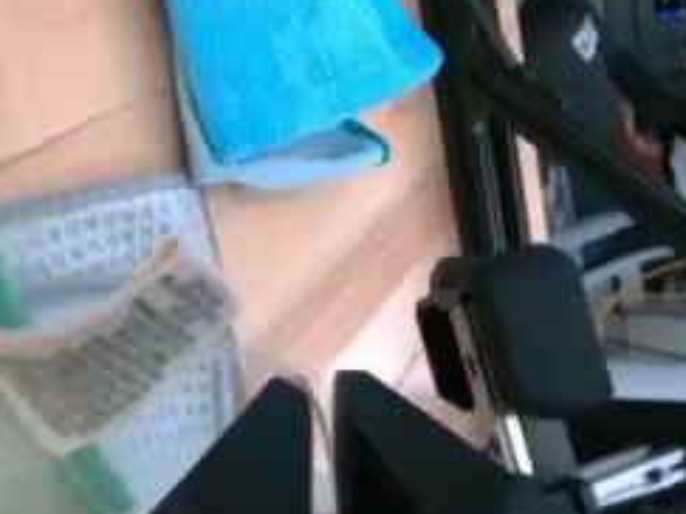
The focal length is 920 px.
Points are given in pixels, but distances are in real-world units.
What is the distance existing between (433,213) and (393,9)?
17.4cm

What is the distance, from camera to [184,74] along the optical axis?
291mm

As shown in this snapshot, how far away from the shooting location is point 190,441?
0.285 m

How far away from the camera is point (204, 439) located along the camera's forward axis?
29.1cm

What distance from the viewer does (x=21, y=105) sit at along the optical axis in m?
0.229

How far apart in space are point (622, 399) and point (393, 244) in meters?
0.196

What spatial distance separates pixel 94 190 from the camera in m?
0.253

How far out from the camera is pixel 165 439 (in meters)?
0.273

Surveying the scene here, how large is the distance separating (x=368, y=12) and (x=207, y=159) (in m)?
0.085

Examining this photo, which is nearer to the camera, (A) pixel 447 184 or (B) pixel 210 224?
(B) pixel 210 224

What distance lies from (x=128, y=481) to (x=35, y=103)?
4.31 inches

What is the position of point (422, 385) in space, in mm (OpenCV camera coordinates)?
(39, 66, 477)

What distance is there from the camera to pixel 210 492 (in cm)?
7.2

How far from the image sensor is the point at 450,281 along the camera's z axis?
245 mm

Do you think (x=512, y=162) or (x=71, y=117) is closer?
(x=71, y=117)

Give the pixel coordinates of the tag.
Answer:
[125,337]

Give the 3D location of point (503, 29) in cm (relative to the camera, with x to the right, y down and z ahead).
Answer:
(9.4, -13.5, 56.0)
